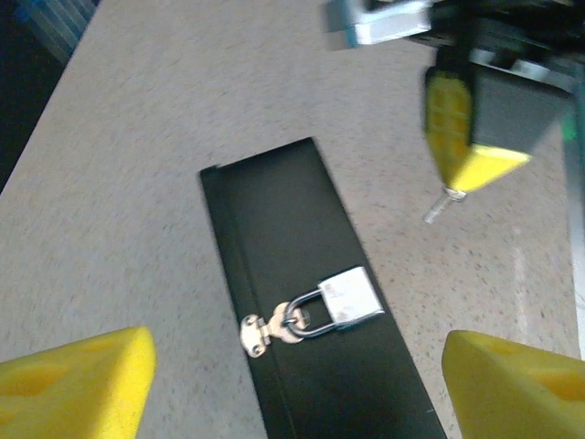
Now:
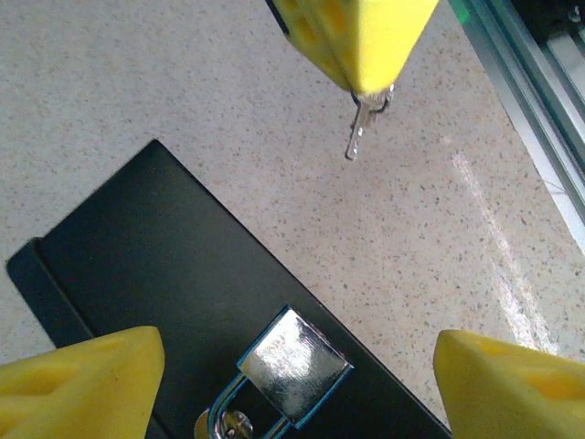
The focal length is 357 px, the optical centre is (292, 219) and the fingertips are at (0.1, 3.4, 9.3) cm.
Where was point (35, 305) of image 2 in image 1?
[209, 202]
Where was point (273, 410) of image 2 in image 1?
[327, 317]
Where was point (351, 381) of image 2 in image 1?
[381, 320]
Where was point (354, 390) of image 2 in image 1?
[381, 326]
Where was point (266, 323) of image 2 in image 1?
[342, 269]
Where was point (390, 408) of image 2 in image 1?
[394, 351]
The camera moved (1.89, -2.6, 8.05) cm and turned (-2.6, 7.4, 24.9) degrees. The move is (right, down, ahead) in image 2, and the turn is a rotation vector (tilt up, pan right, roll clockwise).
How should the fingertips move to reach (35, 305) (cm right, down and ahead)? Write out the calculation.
In image 1: (209, 202)
Lens distortion: small
With the camera's turn undone = (209, 202) rotated by (2.6, -7.4, -24.9) degrees = (157, 233)
Disparity in x = 157 - 35 = 122 px
Pixels from centre = 157 - 292 = -135 px
Depth = (focal length * move right - pixels from centre * move ahead) / disparity = (357 * 1.89 - (-135) * 8.05) / 122 = (674.73 - (-1086.75)) / 122 = 1761.48 / 122 = 14.4 cm
Right of the camera = (x - centre x) * depth / focal length = (35 - 292) * 14.4 / 357 = -10.4 cm
Down from the camera = (y - centre y) * depth / focal length = (305 - 219) * 14.4 / 357 = 3.5 cm
Offset = (right, down, depth) - fingertips = (-10.4, 3.5, 14.4) - (0.1, 3.4, 9.3) = (-10.5, 0.1, 5.1) cm
Would the fingertips close on that exact spot? no
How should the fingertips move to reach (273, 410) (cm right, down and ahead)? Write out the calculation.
In image 1: (327, 317)
Lens distortion: small
With the camera's turn undone = (327, 317) rotated by (2.6, -7.4, -24.9) degrees = (316, 286)
Disparity in y = 286 - 410 = -124 px
Pixels from centre = 286 - 219 = 67 px
Depth = (focal length * move down - pixels from centre * move ahead) / disparity = (357 * (-2.6) - 67 * 8.05) / (-124) = (-928.2 - 539.35) / (-124) = -1467.55 / (-124) = 11.8 cm
Right of the camera = (x - centre x) * depth / focal length = (273 - 292) * 11.8 / 357 = -0.6 cm
Down from the camera = (y - centre y) * depth / focal length = (410 - 219) * 11.8 / 357 = 6.3 cm
Offset = (right, down, depth) - fingertips = (-0.6, 6.3, 11.8) - (0.1, 3.4, 9.3) = (-0.7, 2.9, 2.5) cm
Would the fingertips close on that exact spot? no
